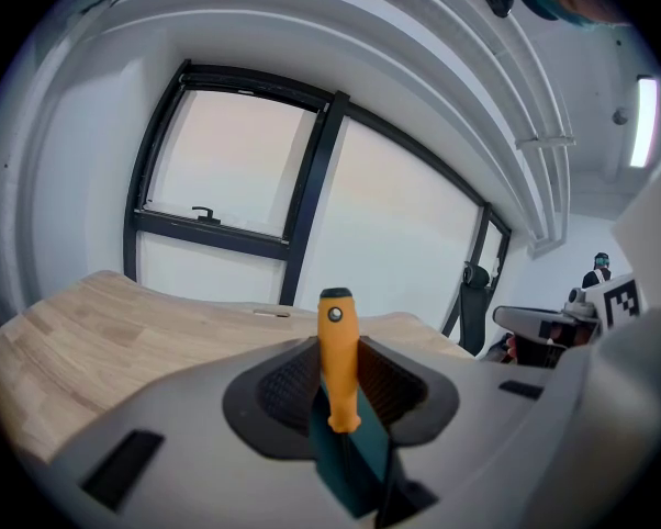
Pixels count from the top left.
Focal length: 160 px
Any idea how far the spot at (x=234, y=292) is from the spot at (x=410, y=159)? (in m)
1.307 m.
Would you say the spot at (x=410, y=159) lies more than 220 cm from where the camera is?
No.
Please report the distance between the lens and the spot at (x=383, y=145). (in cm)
82.4 cm.
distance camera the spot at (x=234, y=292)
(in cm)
77.8 cm.
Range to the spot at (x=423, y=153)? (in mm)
853 mm.
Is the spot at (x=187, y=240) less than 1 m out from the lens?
Yes.
